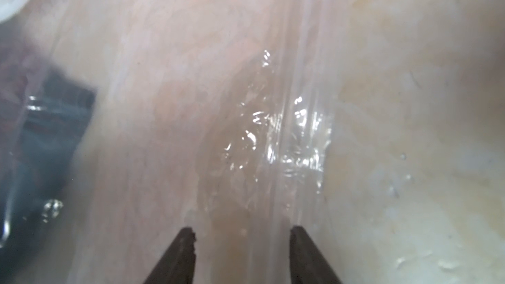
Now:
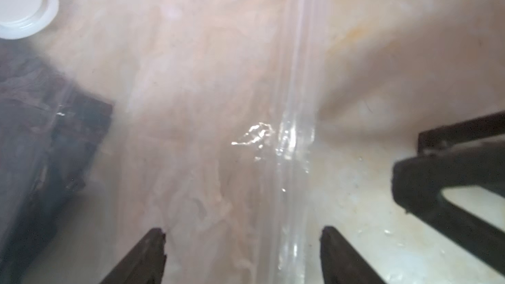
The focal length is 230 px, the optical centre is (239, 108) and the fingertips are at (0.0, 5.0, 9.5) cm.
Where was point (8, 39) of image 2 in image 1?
out of view
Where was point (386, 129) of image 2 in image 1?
[444, 111]
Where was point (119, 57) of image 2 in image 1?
[102, 35]
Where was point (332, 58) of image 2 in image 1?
[360, 14]
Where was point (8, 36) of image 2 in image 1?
out of view
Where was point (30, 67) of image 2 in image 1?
[7, 54]
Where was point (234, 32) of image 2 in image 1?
out of view
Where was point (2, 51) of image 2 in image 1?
out of view
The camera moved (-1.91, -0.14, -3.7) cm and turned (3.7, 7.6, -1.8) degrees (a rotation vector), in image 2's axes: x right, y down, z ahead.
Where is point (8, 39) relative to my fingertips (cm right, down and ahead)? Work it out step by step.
In image 1: out of view, so can't triangulate
Estimated depth ≈ 19.2 cm
Right of the camera ≈ -19.3 cm
Down from the camera ≈ -5.4 cm
Offset = (right, down, depth) - fingertips = (-19.3, -5.4, 19.2) - (0.0, 5.0, 9.5) = (-19.3, -10.4, 9.7) cm
Between the fingers? no
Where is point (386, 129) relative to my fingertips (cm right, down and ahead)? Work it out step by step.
In image 1: (444, 111)
Lens distortion: small
Without the rotation = (444, 111) rotated by (-3.7, -7.6, 1.8) degrees = (395, 130)
Disparity in x = 395 - 386 = 9 px, too small to triangulate
Estimated depth ≈ 14.5 cm
Right of the camera = (x - centre x) * depth / focal length = (386 - 239) * 14.5 / 230 = 9.3 cm
Down from the camera = (y - centre y) * depth / focal length = (129 - 108) * 14.5 / 230 = 1.3 cm
Offset = (right, down, depth) - fingertips = (9.3, 1.3, 14.5) - (0.0, 5.0, 9.5) = (9.3, -3.7, 5.0) cm
Between the fingers? no
